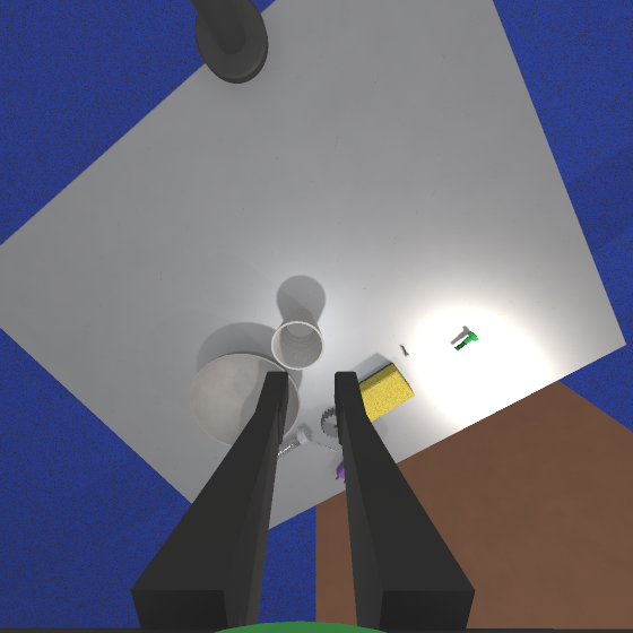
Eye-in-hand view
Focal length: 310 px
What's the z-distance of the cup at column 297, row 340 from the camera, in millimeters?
The distance between the lens and the cup at column 297, row 340 is 525 millimeters.
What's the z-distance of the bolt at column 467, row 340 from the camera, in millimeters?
The distance between the lens and the bolt at column 467, row 340 is 532 millimeters.
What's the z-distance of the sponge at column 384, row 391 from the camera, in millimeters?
The distance between the lens and the sponge at column 384, row 391 is 539 millimeters.
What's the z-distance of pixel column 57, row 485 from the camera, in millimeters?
The distance between the lens and pixel column 57, row 485 is 1701 millimeters.
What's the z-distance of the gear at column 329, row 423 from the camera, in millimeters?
The distance between the lens and the gear at column 329, row 423 is 576 millimeters.
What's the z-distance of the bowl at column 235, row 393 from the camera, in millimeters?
The distance between the lens and the bowl at column 235, row 393 is 573 millimeters.
